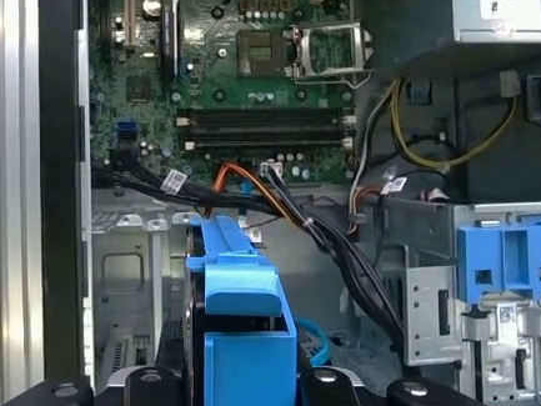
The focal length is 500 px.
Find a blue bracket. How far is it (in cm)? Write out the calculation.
Location: (534, 256)
Edge pixels: (518, 223), (524, 294)
Span in pixels = √((524 - 518)² + (294 - 223)²) = 71 px
True span ≈ 4.6 cm
Depth = focal length · true span / span in pixels = 500 · 4.6 / 71 = 32.4 cm
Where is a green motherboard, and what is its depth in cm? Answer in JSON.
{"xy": [231, 103], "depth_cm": 44.5}
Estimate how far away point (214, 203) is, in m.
0.38
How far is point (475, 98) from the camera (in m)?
0.45
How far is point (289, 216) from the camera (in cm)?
39.0
